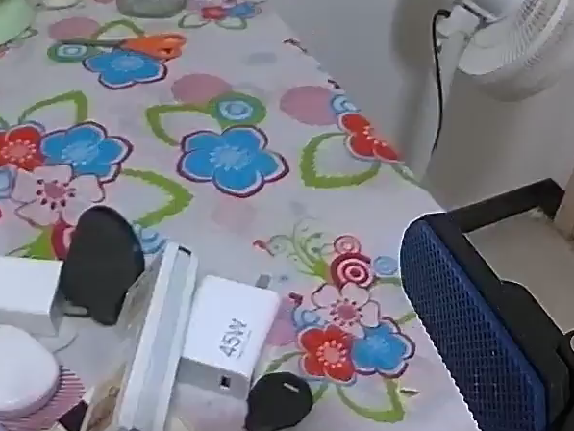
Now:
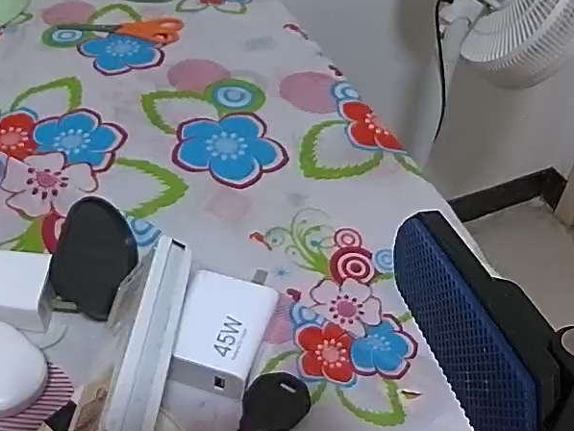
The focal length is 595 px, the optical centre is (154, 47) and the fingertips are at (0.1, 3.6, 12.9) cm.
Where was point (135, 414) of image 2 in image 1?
[146, 411]
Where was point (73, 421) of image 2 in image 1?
[85, 420]
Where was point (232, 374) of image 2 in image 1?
[237, 374]
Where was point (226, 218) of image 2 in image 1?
[230, 226]
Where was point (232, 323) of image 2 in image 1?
[237, 325]
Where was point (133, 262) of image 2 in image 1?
[140, 268]
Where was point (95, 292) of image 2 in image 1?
[104, 297]
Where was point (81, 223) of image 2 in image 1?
[89, 231]
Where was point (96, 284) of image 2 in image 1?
[105, 289]
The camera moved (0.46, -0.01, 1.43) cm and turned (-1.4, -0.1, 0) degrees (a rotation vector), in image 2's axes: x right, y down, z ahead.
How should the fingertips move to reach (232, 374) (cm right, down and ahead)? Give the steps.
Same point in image 1: (237, 374)
Lens distortion: large, but it mostly cancels out here
Corrected for the turn = (237, 374) rotated by (1.4, 0.1, 0) degrees = (237, 355)
Parallax in y = 355 - 374 = -19 px
Pixels from centre = 355 - 47 = 308 px
Depth = (focal length * move down - pixels from centre * move ahead) / parallax = (595 * (-0.01) - 308 * 1.43) / (-19) = (-5.95 - 440.44) / (-19) = -446.39 / (-19) = 23.5 cm
Right of the camera: about 3.5 cm
Down from the camera: about 14.6 cm
From the fingertips = (right, down, depth) - fingertips = (3.5, 14.6, 23.5) - (0.1, 3.6, 12.9) = (3.4, 11.0, 10.6) cm
Is that point where the fingertips would close? no
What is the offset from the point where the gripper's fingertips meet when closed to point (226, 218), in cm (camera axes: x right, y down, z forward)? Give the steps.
Same point in image 1: (230, 226)
Lens distortion: small
Corrected for the turn = (230, 226) rotated by (1.4, 0.1, 0) degrees = (231, 210)
Parallax in y = 210 - 218 = -8 px, too small to triangulate
Depth by eye: about 36.2 cm
Right of the camera: about 4.5 cm
Down from the camera: about 10.8 cm
From the fingertips = (right, down, depth) - fingertips = (4.5, 10.8, 36.2) - (0.1, 3.6, 12.9) = (4.4, 7.2, 23.3) cm
Is that point where the fingertips would close? no
